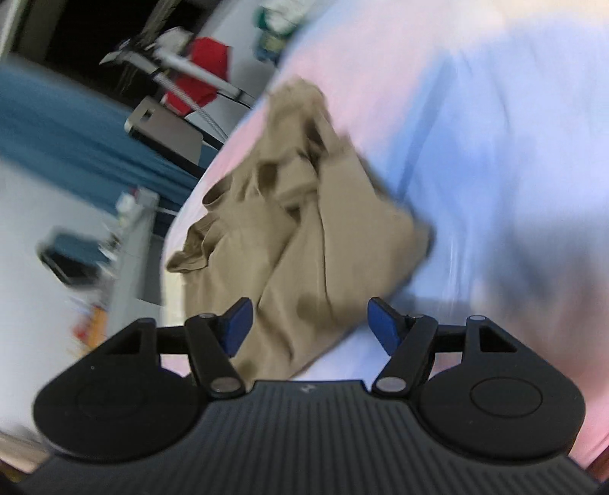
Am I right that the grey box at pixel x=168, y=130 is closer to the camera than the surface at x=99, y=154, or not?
yes
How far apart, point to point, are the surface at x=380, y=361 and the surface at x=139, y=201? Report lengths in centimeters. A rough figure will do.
201 centimeters
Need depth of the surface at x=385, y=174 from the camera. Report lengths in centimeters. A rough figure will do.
22 centimeters
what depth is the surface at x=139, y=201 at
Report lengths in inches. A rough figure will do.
68 inches
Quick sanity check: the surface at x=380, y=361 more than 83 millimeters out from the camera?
yes
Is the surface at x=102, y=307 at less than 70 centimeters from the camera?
no
